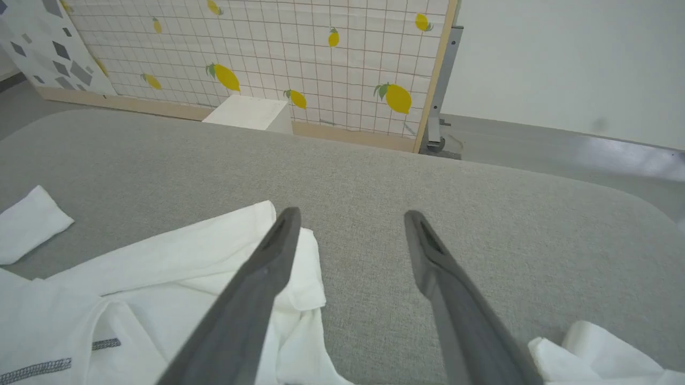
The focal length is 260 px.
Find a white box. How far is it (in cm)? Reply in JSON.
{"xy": [246, 111], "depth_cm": 88.1}
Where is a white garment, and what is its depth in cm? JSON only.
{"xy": [595, 360], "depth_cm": 17.8}
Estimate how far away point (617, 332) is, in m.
0.21
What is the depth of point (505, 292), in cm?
23.4
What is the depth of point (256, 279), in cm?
7.3
